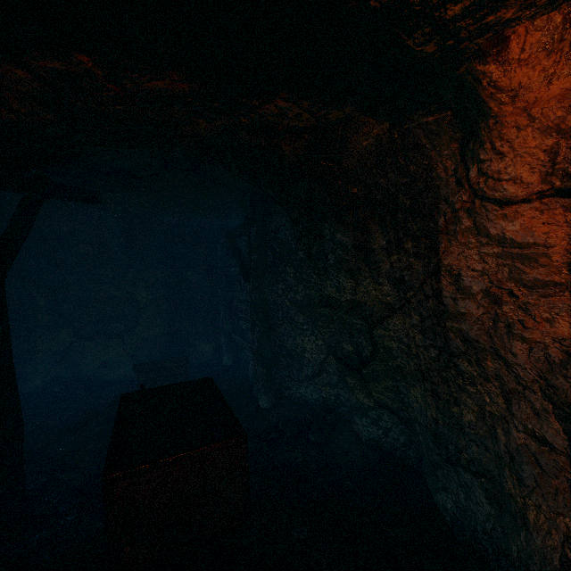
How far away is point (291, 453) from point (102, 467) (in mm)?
2907

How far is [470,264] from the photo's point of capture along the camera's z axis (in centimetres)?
264

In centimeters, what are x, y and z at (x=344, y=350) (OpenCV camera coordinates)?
(96, 105, 462)

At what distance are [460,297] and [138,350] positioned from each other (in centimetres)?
829

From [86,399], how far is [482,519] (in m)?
8.11

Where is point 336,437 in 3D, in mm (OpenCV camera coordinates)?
(884, 2620, 4918)

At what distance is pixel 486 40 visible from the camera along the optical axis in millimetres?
1896

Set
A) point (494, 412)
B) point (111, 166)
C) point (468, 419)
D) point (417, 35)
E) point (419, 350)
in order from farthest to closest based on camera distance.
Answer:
1. point (111, 166)
2. point (419, 350)
3. point (468, 419)
4. point (494, 412)
5. point (417, 35)

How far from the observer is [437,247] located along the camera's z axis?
296 cm

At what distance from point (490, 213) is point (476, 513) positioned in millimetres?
2872

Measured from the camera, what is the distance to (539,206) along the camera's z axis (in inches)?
81.1

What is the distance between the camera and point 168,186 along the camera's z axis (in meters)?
5.05

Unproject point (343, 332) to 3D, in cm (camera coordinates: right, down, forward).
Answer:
(90, 73, 445)

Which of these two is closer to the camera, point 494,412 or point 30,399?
point 494,412

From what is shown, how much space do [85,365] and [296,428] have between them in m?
6.52

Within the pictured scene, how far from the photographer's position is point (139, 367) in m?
6.43

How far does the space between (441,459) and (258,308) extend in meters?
3.93

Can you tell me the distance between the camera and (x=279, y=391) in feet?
21.7

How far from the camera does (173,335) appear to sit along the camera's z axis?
8.75 metres

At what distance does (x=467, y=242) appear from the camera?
2.62m

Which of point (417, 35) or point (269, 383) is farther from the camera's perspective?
point (269, 383)

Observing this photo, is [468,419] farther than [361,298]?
No

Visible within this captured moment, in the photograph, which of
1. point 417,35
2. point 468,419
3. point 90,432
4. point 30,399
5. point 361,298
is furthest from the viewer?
point 30,399
